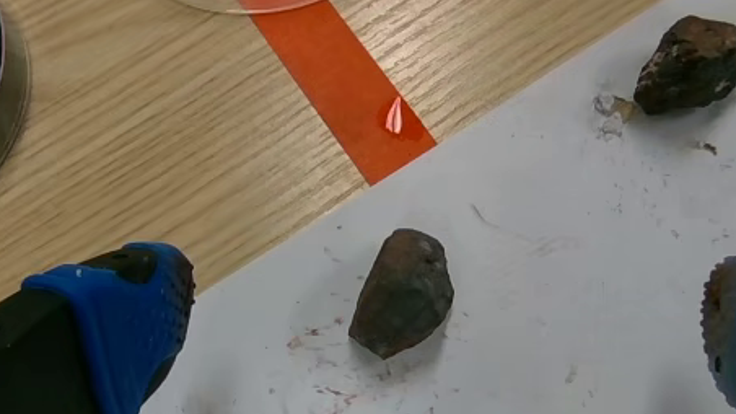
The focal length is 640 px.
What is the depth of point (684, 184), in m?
0.154
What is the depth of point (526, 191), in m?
0.154
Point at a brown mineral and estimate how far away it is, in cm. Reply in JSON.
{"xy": [407, 290], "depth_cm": 12.7}
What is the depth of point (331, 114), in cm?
16.1
